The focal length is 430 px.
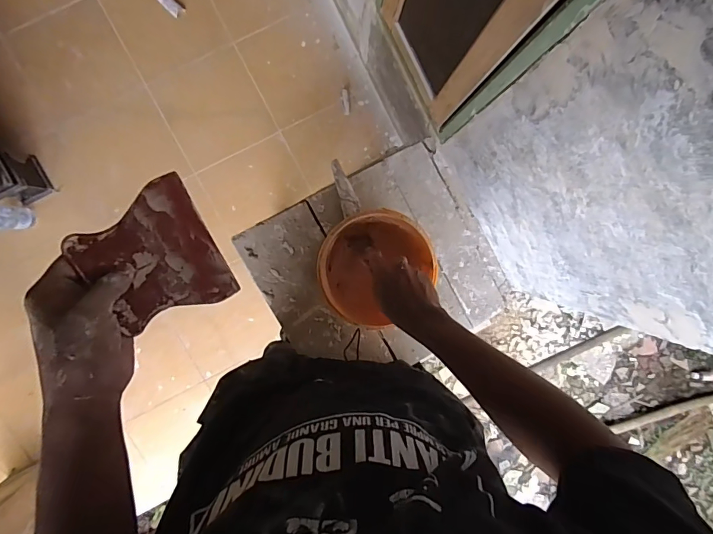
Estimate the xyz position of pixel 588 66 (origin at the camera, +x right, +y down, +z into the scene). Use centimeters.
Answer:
(34.2, -29.6, 61.1)

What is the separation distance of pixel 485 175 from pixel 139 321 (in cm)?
99.8

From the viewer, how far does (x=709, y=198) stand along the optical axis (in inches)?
20.64

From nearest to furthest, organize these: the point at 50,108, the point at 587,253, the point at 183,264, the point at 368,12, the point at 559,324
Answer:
the point at 183,264 → the point at 587,253 → the point at 368,12 → the point at 50,108 → the point at 559,324

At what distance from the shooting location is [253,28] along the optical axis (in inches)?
68.86

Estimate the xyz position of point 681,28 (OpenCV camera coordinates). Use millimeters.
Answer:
(361, -265, 455)

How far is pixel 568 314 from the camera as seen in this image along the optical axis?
199.3cm

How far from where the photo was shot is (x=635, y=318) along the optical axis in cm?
80.5

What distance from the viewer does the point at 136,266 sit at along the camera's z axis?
373mm

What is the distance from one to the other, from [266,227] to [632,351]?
2037 millimetres

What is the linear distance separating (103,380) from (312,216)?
0.460 metres

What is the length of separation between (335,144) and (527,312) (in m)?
1.166

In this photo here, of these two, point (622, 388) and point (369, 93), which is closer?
point (369, 93)

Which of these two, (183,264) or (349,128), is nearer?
(183,264)

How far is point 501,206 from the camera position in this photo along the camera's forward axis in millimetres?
1165

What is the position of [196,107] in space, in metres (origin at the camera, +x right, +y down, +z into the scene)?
(-0.636, -0.639, 1.736)

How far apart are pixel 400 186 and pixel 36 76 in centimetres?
171.6

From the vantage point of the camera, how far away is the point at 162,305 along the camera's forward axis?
1.266 ft

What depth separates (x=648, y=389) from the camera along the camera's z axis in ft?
6.701

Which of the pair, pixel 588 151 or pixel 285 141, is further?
pixel 285 141

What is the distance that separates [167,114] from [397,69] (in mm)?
941

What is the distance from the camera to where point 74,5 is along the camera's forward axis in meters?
1.680

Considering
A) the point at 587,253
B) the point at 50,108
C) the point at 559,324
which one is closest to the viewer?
the point at 587,253
